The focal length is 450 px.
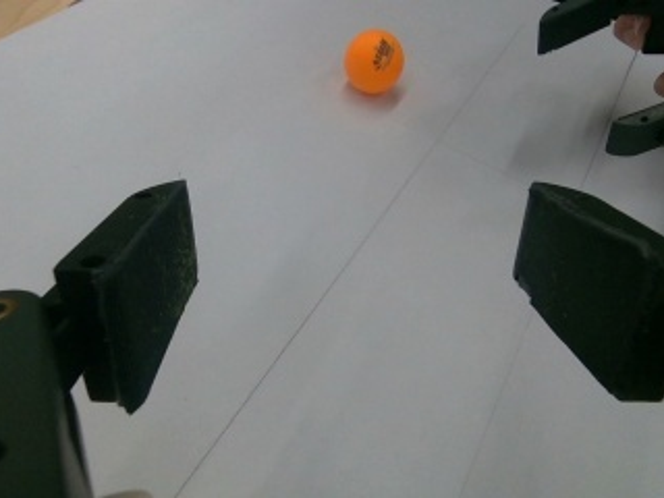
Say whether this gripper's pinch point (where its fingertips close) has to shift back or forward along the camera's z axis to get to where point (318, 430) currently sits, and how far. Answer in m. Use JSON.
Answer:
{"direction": "forward", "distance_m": 0.078}

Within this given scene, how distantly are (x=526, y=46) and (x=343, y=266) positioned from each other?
0.915 feet

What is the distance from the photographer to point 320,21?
14.48 inches

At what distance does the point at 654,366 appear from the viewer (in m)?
0.080

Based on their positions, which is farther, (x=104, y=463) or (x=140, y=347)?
(x=104, y=463)

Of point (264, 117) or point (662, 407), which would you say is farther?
point (264, 117)

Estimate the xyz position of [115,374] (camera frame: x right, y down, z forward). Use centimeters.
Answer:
(-3.7, 2.2, 7.7)

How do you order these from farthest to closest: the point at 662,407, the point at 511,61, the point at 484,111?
the point at 511,61 → the point at 484,111 → the point at 662,407

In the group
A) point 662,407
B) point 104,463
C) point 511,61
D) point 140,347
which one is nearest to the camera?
point 140,347

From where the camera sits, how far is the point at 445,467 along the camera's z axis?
0.598 ft

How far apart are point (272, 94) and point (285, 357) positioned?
189 millimetres

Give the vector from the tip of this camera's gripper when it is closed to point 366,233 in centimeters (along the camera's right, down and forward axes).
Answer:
(1.5, -0.4, 13.9)

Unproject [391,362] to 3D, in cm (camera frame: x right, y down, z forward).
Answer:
(2.7, 5.2, 20.6)

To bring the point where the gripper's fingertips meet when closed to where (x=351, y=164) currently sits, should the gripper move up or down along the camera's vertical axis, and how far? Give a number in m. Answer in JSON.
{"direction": "up", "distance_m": 0.047}

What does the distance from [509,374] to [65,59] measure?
1.117 feet

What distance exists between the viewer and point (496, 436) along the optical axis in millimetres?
192

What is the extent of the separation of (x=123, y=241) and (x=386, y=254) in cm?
17.5

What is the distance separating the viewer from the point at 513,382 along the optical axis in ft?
0.676

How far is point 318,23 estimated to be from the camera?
1.201 ft

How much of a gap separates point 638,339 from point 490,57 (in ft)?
1.117

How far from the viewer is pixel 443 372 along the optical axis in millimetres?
206

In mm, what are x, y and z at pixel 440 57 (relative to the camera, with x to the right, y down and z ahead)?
(86, -152, 356)

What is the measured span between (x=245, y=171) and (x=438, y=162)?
0.120 metres

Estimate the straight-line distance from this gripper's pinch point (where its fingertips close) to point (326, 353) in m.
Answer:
0.110

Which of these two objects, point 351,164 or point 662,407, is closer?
point 662,407

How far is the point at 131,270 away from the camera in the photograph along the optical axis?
0.250 feet

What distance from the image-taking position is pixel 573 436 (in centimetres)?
19.5
